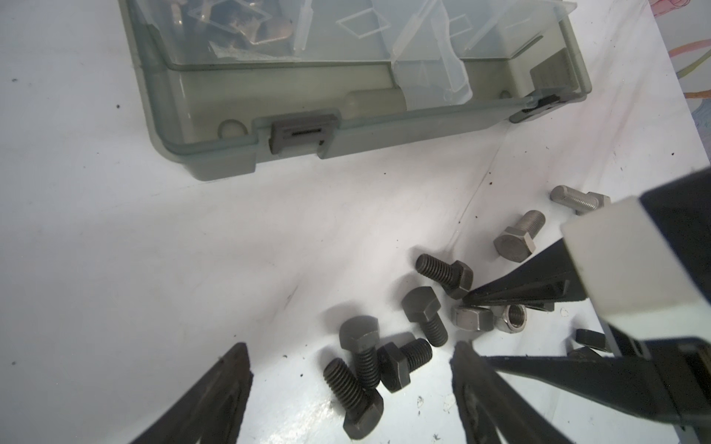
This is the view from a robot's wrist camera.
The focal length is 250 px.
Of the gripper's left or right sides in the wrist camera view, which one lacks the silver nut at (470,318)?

left

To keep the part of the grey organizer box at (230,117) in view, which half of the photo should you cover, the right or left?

right

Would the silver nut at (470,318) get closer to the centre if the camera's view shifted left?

no

